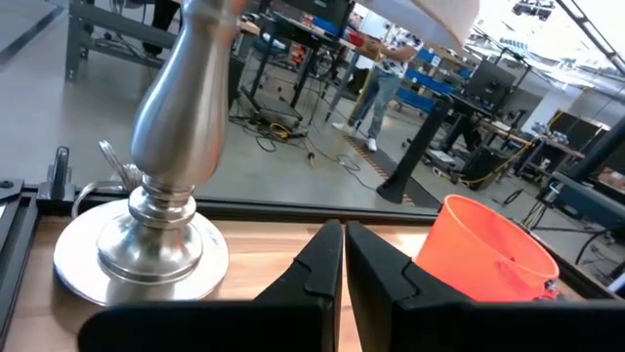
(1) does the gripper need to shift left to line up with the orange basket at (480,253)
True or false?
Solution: false
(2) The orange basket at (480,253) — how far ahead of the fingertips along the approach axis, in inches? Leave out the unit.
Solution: 7.5
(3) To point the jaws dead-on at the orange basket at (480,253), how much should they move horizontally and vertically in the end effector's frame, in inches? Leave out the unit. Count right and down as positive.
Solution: 6.5, 5.2
